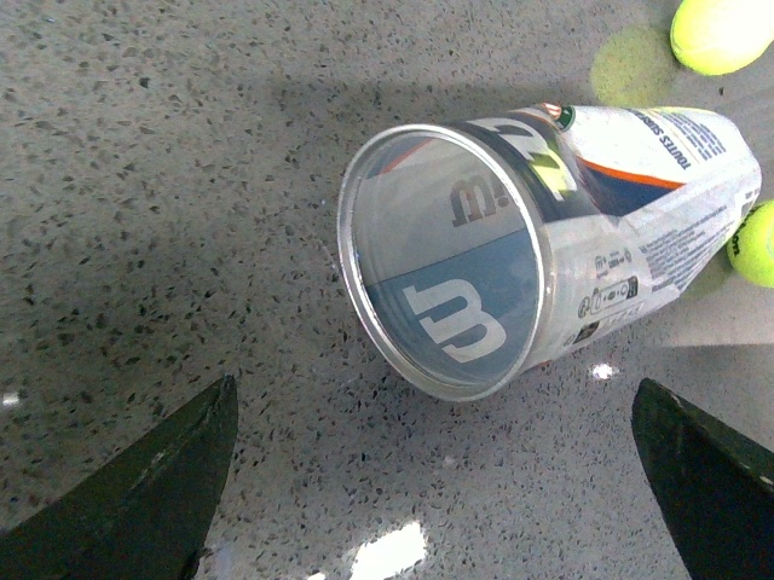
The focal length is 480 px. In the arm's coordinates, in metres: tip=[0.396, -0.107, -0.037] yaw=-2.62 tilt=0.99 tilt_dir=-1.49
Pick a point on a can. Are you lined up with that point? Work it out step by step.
Can: at (558, 266)
Spot straight below the gripper: (307, 417)
Error right in the image ≈ 0.024 m
Error up in the image ≈ 0.030 m
Image right, in the arm's axes = (cos(yaw), sin(yaw)) = (cos(-2.62), sin(-2.62)) = (-0.867, -0.498)
Image up, in the arm's axes = (-sin(yaw), cos(yaw)) = (0.498, -0.867)
Move = error right × image right + error up × image up = 0.024 × (-0.867, -0.498) + 0.030 × (0.498, -0.867) = (-0.006, -0.038) m
Goal = tip + move = (0.396, -0.107) + (-0.006, -0.038) = (0.390, -0.145) m
Distance to move = √((-0.006)² + (-0.038)²) = 0.038 m
Lined up (within 0.02 m)? 0.038 ≥ 0.02, so no
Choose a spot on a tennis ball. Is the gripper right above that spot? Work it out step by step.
Tennis ball: at (751, 247)
Spot straight below the gripper: (307, 417)
Error right in the image ≈ 0.343 m
Error up in the image ≈ 0.144 m
Image right, in the arm's axes = (cos(yaw), sin(yaw)) = (cos(-2.62), sin(-2.62)) = (-0.867, -0.498)
Image up, in the arm's axes = (-sin(yaw), cos(yaw)) = (0.498, -0.867)
Move = error right × image right + error up × image up = 0.343 × (-0.867, -0.498) + 0.144 × (0.498, -0.867) = (-0.226, -0.296) m
Goal = tip + move = (0.396, -0.107) + (-0.226, -0.296) = (0.170, -0.403) m
Distance to move = √((-0.226)² + (-0.296)²) = 0.372 m
Lined up (within 0.02 m)? 0.372 ≥ 0.02, so no
